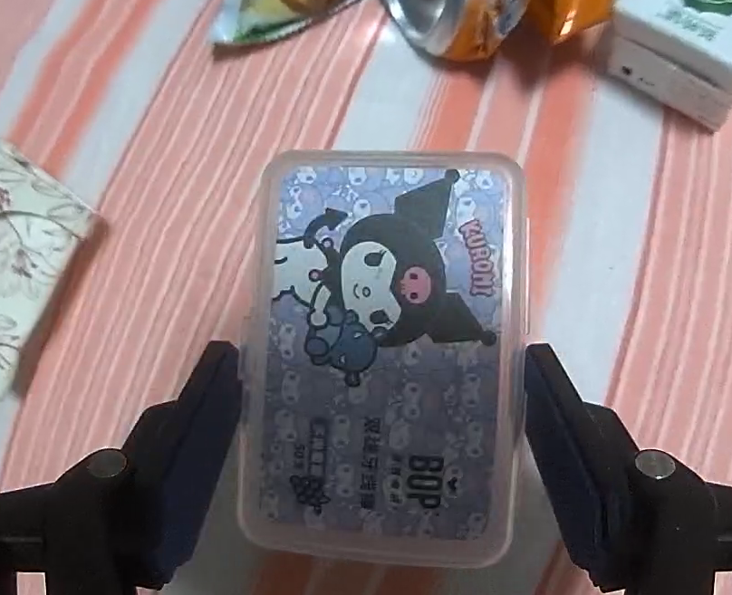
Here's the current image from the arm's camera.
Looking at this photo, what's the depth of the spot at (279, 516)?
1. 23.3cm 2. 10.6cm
2
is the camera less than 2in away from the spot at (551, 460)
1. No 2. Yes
1
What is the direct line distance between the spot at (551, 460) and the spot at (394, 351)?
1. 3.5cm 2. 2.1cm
1
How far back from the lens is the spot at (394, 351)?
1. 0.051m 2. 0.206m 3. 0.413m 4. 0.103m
4
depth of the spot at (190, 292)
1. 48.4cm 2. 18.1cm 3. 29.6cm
2
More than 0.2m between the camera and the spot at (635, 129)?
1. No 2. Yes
1
